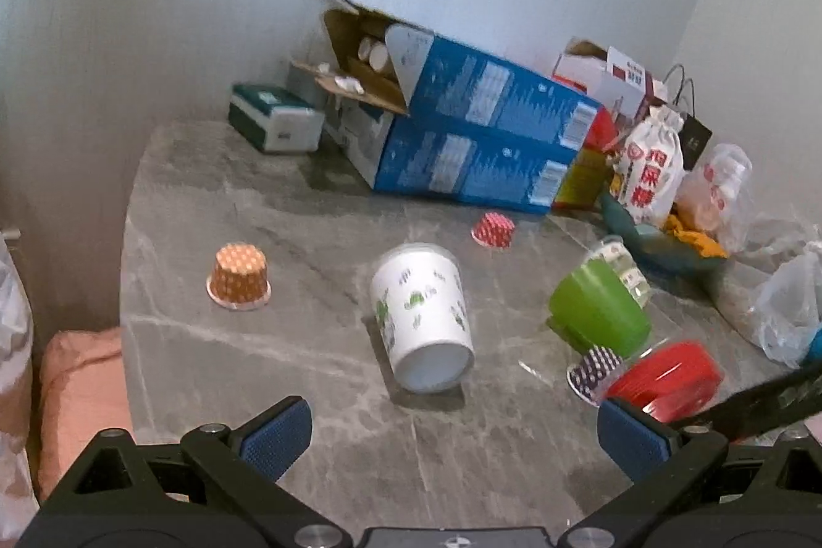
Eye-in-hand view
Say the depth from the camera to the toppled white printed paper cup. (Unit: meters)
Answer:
In this image, the depth of the toppled white printed paper cup is roughly 0.275 m.
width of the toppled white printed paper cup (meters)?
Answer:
To fit around the toppled white printed paper cup, the fingers should spread 0.060 m.
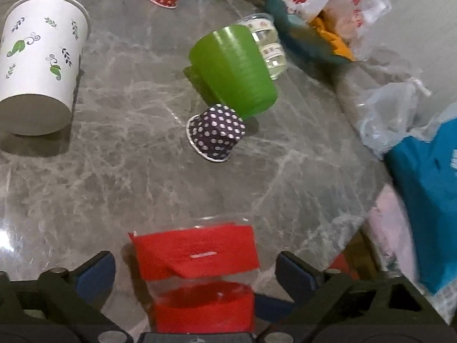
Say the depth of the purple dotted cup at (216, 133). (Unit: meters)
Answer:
In this image, the depth of the purple dotted cup at (216, 133) is roughly 0.226 m.
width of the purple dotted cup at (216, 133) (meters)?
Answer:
To fit around the purple dotted cup at (216, 133), the fingers should spread 0.044 m.
